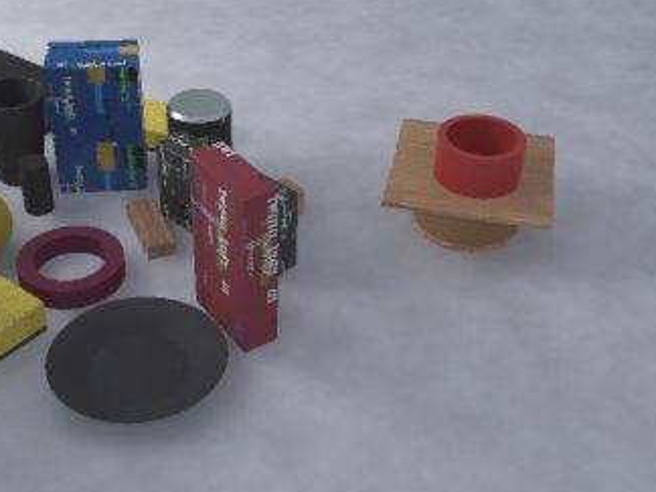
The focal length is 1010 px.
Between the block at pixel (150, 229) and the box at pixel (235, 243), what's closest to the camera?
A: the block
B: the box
B
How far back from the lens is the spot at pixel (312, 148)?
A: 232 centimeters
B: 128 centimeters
B
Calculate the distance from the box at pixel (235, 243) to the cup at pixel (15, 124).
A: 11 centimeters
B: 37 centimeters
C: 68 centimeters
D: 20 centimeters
B
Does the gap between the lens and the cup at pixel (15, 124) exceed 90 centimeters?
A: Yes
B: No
A
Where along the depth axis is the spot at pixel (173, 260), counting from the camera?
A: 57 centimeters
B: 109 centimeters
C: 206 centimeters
B
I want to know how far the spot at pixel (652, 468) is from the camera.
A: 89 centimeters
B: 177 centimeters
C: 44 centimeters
A
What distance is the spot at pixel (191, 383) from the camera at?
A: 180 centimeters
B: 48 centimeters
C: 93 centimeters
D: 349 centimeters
C
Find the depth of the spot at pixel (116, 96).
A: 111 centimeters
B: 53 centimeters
A
